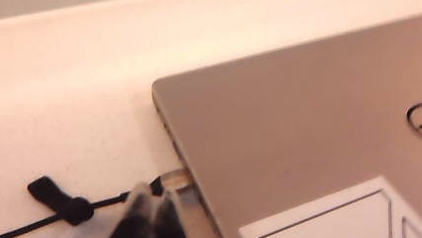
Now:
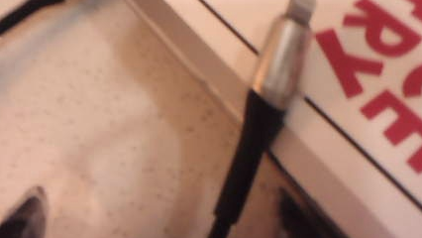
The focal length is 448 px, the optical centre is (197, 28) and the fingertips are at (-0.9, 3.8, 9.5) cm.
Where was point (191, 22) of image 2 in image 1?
out of view
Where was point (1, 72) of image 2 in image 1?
[109, 224]
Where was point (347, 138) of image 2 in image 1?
out of view
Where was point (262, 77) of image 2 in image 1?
out of view
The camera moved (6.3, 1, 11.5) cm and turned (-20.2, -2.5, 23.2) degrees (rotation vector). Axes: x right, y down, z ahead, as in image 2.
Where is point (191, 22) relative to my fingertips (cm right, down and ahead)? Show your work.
Same point in image 1: out of view, so can't triangulate
Depth ~ 12.1 cm
Right of the camera = (x - centre x) * depth / focal length = (191 - 197) * 12.1 / 448 = -0.2 cm
Down from the camera = (y - centre y) * depth / focal length = (22 - 28) * 12.1 / 448 = -0.2 cm
From the fingertips = (right, down, depth) - fingertips = (-0.2, -0.2, 12.1) - (-0.9, 3.8, 9.5) = (0.7, -4.0, 2.6) cm
Would closing now pinch that exact spot? no
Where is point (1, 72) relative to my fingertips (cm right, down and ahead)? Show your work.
Same point in image 1: (109, 224)
Lens distortion: small
Without the rotation = (109, 224) rotated by (20.2, 2.5, -23.2) degrees = (182, 71)
Disparity in x = 182 - 1 = 181 px
Pixels from centre = 182 - 197 = -15 px
Depth = (focal length * move right - pixels from centre * move ahead) / disparity = (448 * 6.3 - (-15) * 11.5) / 181 = (2822.4 - (-172.5)) / 181 = 2994.9 / 181 = 16.5 cm
Right of the camera = (x - centre x) * depth / focal length = (1 - 197) * 16.5 / 448 = -7.2 cm
Down from the camera = (y - centre y) * depth / focal length = (72 - 28) * 16.5 / 448 = 1.6 cm
From the fingertips = (right, down, depth) - fingertips = (-7.2, 1.6, 16.5) - (-0.9, 3.8, 9.5) = (-6.3, -2.2, 7.0) cm
Would closing now pinch that exact spot? no
